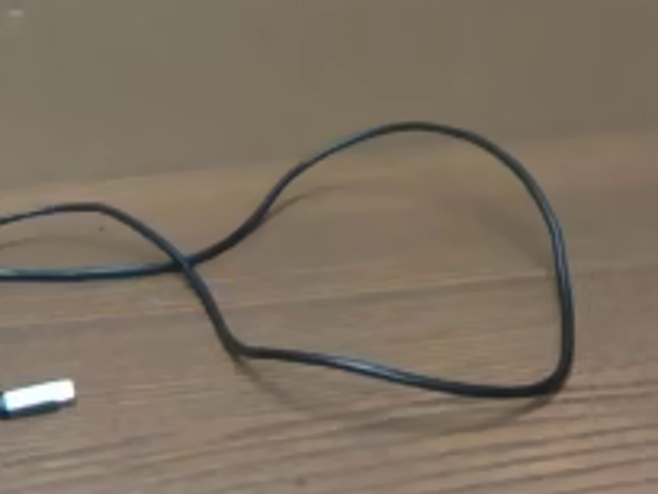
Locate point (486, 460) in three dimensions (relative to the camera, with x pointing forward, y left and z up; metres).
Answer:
(0.400, -0.055, -0.078)

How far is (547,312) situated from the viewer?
0.492 m

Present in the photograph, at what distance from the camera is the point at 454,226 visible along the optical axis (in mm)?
570

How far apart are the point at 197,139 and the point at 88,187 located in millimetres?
73

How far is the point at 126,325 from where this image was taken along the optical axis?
1.553ft

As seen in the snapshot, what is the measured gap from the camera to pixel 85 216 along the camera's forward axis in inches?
22.50

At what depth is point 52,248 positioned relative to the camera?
1.769ft

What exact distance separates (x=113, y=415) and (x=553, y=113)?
0.383 m

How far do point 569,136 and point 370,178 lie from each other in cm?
13.8

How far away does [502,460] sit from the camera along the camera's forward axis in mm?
401

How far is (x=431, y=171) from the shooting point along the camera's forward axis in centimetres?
62.9

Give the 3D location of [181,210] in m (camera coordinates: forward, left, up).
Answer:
(0.582, 0.084, 0.021)

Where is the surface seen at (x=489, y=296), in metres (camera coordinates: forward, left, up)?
(0.505, -0.071, -0.023)

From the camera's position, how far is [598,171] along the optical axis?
0.632 meters

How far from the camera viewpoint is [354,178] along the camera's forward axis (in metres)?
0.624
